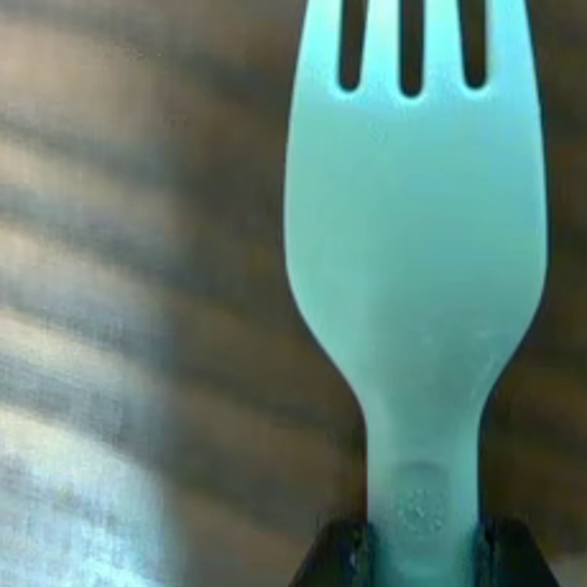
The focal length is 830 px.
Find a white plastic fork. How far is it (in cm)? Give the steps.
Pixel: (417, 169)
Opposite edges: (297, 297), (539, 297)
Apparent size = 539 - 297 = 242 px
Physical size ≈ 2.5 cm
Distance = focal length × physical size / apparent size = 830 × 2.5 / 242 = 8.6 cm
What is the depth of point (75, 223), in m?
0.092
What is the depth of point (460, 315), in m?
0.085
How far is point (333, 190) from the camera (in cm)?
8.4
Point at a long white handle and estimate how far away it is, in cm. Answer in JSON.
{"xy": [422, 455], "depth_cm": 8.7}
